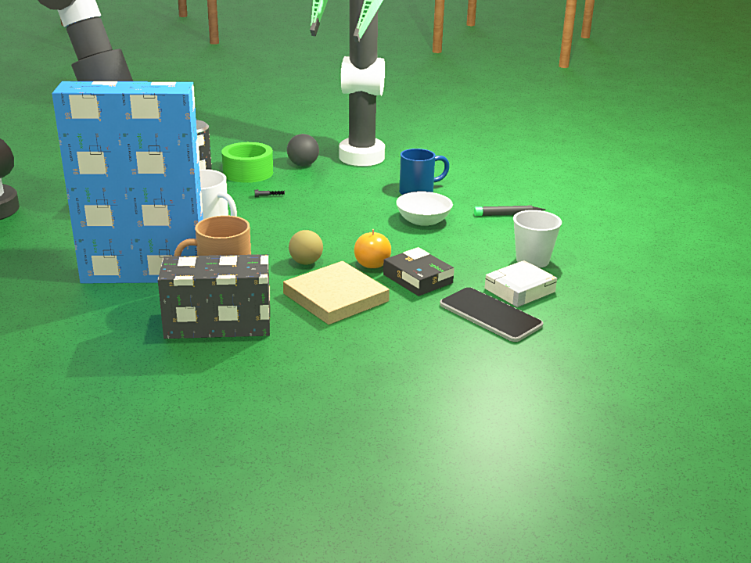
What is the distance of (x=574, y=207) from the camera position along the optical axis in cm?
175.8

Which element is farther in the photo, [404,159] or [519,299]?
[404,159]

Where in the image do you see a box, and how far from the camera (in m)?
(214, 295), 1.289 m

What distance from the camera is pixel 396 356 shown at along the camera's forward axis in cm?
129.0

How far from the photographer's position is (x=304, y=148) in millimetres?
1870

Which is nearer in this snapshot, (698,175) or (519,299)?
(519,299)

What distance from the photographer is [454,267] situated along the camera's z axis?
1.467m

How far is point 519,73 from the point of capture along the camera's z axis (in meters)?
2.568

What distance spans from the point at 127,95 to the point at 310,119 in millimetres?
897

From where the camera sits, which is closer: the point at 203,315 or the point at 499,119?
the point at 203,315

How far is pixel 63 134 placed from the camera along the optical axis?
4.379 ft

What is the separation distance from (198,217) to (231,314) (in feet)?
0.634

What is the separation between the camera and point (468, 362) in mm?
1280

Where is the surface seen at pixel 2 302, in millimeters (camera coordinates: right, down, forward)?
(-566, 31, 1396)

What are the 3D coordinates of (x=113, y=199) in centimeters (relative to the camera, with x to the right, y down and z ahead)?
(-39.5, -12.3, 138.8)

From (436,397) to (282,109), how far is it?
122.3 cm

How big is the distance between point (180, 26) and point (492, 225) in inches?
66.29

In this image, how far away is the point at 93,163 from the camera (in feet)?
4.459
